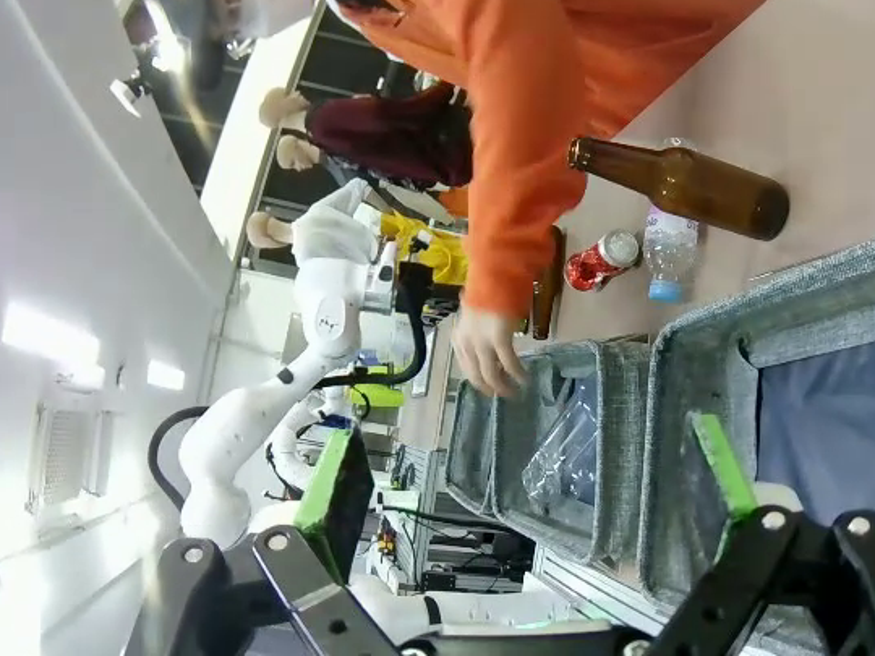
Query: If this photo were printed on thin paper, held up to a light and viewed from the back, on which side would the brown bottle at <689, 185> be: right or left?
Result: Left
Query: I want a half-size crop that includes the brown bottle at <689, 185>. Which half do I discard, left or right?
Result: Left
